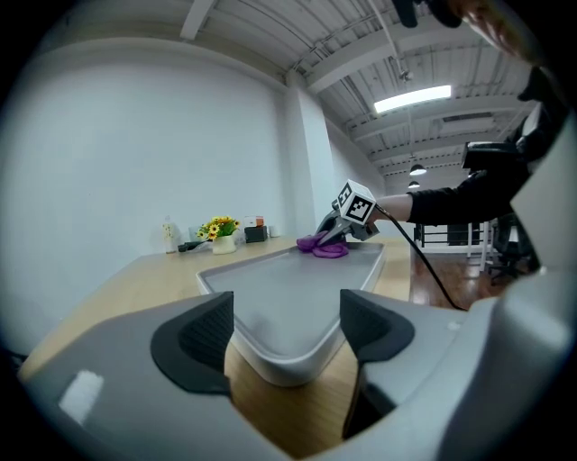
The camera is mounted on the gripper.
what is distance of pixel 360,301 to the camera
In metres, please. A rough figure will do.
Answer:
0.07 metres from the camera.
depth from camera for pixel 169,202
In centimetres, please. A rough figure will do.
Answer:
Somewhere near 67 centimetres.
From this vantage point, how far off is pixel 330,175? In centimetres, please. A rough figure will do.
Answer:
The depth is 152 centimetres.
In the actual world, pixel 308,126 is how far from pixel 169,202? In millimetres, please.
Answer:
Looks like 1518 millimetres.
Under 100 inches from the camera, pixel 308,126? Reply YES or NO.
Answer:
YES
